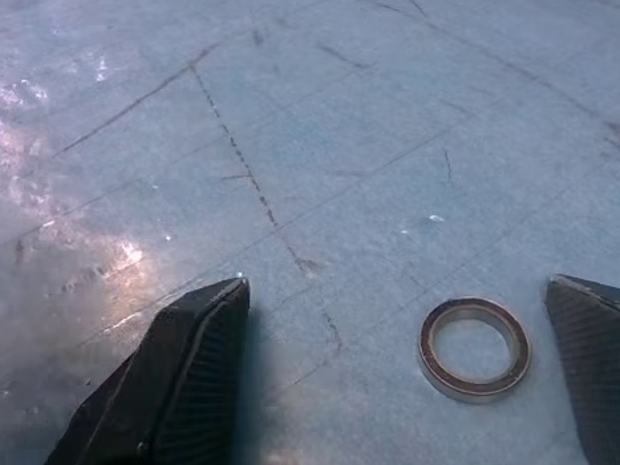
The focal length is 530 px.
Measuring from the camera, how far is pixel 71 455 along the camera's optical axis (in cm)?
6.2

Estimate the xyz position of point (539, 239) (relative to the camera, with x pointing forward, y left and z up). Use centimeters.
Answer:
(11.6, -5.2, -0.2)

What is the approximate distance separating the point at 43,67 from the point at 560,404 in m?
0.19

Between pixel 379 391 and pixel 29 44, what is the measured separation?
7.11 inches

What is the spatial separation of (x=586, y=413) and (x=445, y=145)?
0.08 meters

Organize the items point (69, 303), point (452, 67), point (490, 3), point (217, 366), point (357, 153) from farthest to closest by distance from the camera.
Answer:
point (490, 3) > point (452, 67) > point (357, 153) > point (69, 303) > point (217, 366)

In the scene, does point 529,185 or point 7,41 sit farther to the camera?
point 7,41

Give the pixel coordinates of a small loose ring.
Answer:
[473,347]

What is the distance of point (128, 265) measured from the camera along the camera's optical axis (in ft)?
0.41

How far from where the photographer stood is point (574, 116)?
5.62 inches

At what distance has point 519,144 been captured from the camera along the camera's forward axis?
0.14 metres

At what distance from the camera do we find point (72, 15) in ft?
0.68

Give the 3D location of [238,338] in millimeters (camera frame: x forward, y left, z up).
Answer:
(99, 13, -20)

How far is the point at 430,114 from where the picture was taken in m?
0.15

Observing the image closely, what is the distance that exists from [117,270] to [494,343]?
0.08 m

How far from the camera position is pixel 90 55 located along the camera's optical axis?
0.19 m

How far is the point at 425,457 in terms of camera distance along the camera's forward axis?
0.09 metres

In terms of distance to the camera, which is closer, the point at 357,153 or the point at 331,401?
the point at 331,401
